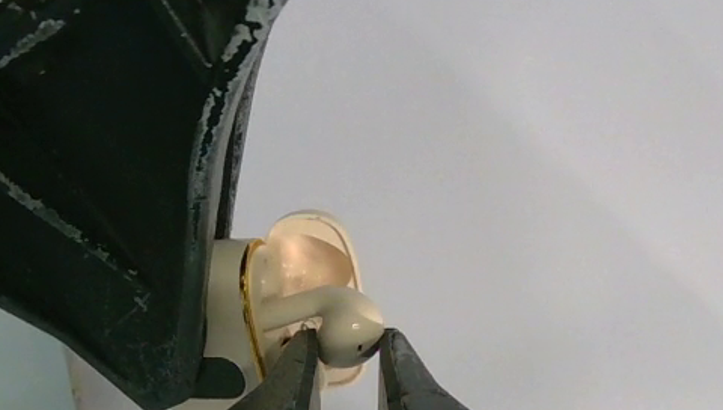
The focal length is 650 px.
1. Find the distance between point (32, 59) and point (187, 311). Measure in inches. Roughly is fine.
2 inches
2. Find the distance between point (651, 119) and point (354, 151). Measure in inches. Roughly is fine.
10 inches
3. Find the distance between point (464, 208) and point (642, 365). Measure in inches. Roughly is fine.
8 inches
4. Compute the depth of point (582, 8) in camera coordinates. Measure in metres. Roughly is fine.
0.59 metres
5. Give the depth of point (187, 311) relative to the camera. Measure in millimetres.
133 millimetres
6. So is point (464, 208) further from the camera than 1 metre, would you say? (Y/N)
N
